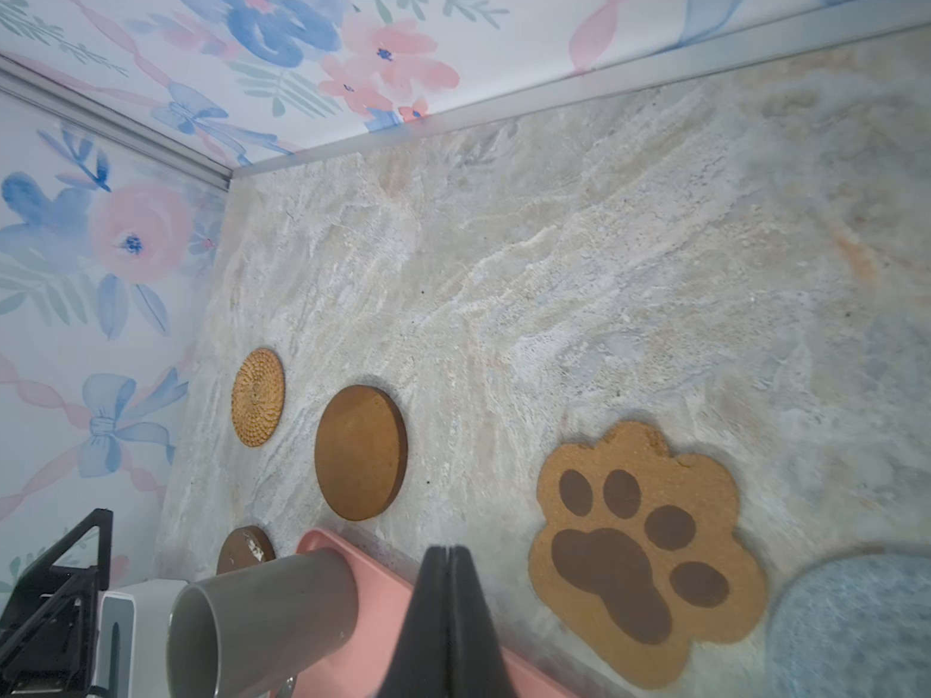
Q: In the wrist camera image, what side-to-side and up-down translation aligns the tool tip with the grey-blue coaster @ (887, 625), in inches?
A: Right by 7.1 inches and down by 3.2 inches
Q: In this picture, the paw @ (641, 570) is left of the gripper or right?
A: Right
Q: How far off is the grey-blue coaster @ (887, 625) from whoever took this picture, in inches?
A: 6.4 inches
Q: How much further along its pointing direction must the tool tip go to reach the level of the paw @ (641, 570), in inches?
A: 3.1 inches
